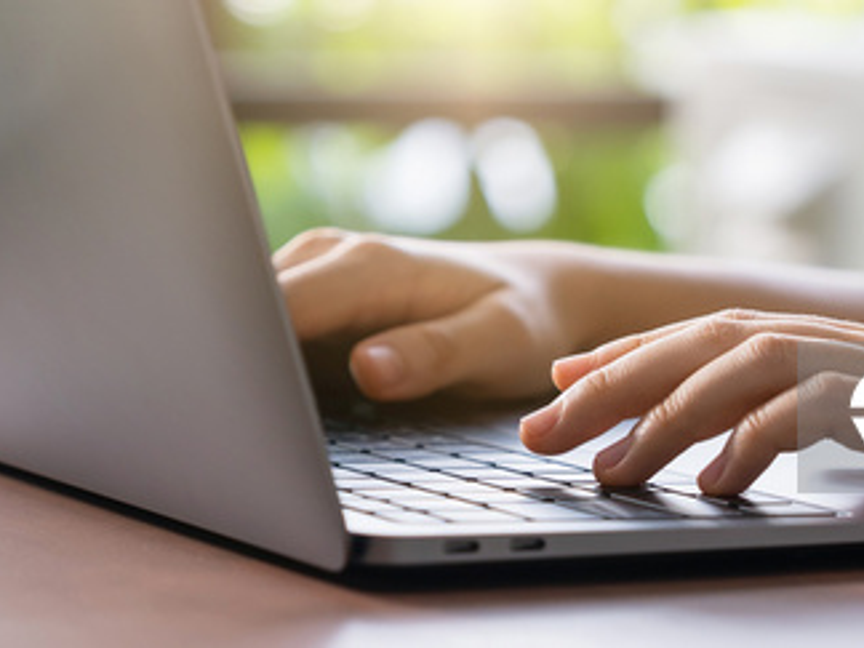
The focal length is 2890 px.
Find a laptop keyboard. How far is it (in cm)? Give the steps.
Position in the image: (510, 486)
Edge pixels: (334, 470), (836, 513)
Apparent size = √((836 - 334)² + (513 - 470)²) = 504 px
Real size ≈ 12.5 cm
Distance from the camera = focal length · real size / apparent size = 2890 · 12.5 / 504 = 71.7 cm
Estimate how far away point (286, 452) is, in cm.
63.7
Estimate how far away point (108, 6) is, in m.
0.64
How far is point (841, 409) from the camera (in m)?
0.73
